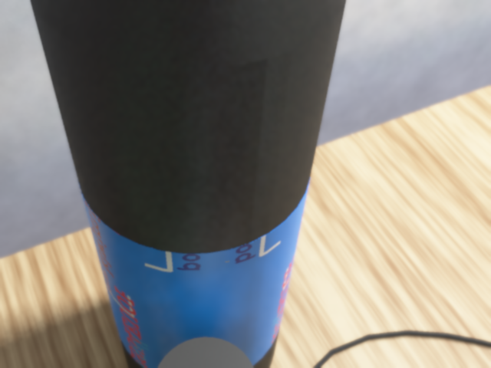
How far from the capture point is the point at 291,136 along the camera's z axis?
16.8cm

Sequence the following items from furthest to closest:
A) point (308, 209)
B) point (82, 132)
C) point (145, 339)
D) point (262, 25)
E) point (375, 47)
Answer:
point (375, 47) > point (308, 209) > point (145, 339) > point (82, 132) > point (262, 25)

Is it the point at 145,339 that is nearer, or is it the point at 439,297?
the point at 145,339

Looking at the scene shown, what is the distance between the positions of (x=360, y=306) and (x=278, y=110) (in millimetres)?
233

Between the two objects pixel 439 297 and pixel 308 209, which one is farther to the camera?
pixel 308 209

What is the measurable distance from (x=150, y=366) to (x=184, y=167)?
0.152m

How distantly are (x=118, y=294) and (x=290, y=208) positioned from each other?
8.6 cm

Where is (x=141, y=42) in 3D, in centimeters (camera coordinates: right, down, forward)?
(-2.4, -3.2, 13.3)

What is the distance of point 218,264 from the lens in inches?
7.92

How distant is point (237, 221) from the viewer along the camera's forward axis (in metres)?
0.185

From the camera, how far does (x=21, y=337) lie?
335 millimetres

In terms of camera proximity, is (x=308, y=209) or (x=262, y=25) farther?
(x=308, y=209)

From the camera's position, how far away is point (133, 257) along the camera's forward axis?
0.204 meters

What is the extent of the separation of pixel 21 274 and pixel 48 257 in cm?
1.9

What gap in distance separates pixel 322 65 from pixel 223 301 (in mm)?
104

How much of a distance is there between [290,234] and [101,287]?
18.0 cm

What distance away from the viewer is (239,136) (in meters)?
0.155

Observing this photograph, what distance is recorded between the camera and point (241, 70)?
0.452ft

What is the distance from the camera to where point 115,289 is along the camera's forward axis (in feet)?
0.785

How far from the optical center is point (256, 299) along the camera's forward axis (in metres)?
0.234

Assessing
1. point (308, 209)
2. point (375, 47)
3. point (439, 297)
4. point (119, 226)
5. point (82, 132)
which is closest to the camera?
point (82, 132)

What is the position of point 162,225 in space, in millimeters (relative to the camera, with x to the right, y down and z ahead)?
(-26, 13, 183)

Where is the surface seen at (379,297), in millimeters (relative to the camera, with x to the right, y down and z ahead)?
(83, 70, 363)
